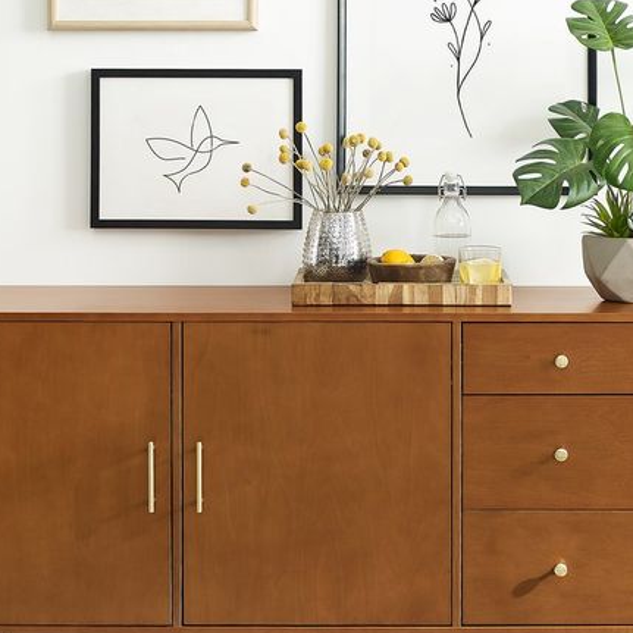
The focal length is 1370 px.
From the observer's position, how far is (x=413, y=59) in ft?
9.20

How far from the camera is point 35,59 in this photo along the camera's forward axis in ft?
9.36

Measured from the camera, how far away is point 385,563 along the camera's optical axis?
248 cm

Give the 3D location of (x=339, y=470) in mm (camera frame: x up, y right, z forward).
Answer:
(-277, 42, 2466)

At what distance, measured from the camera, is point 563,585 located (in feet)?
8.08

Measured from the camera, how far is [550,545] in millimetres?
2456

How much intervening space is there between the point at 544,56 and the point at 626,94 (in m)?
0.19

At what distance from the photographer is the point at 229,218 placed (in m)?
2.85

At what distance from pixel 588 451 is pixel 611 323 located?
0.23 m

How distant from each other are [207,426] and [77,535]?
310 millimetres

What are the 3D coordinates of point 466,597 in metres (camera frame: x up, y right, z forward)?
(-0.51, 0.27, 2.47)

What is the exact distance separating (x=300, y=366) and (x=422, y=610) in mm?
497

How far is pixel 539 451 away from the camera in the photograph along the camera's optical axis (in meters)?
2.45

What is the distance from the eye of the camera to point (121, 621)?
2.52m

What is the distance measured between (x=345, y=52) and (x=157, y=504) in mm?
992

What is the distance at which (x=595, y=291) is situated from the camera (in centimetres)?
270

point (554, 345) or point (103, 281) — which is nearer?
point (554, 345)

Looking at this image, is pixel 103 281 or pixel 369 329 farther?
pixel 103 281

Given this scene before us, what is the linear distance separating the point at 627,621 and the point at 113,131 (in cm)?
141

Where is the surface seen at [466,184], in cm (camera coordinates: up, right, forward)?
(27, 31, 282)
